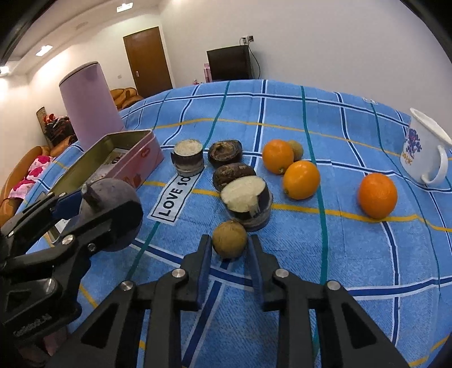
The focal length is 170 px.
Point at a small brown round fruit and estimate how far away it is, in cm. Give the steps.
Pixel: (229, 239)
Edge pixels: (219, 224), (240, 255)
Apparent size = sqrt((240 - 219)**2 + (255 - 224)**2) = 37 px
True size ~ 2.7 cm
Distance = focal length * true size / apparent size = 170 * 2.7 / 37 = 12.4 cm
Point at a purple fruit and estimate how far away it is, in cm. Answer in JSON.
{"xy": [115, 192], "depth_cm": 9.2}
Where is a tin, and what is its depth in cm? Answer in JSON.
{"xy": [127, 161], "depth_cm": 18.2}
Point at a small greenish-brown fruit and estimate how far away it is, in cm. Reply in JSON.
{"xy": [297, 149], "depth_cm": 19.6}
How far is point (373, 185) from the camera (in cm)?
12.3
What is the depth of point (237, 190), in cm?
13.3
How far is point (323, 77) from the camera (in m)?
0.922
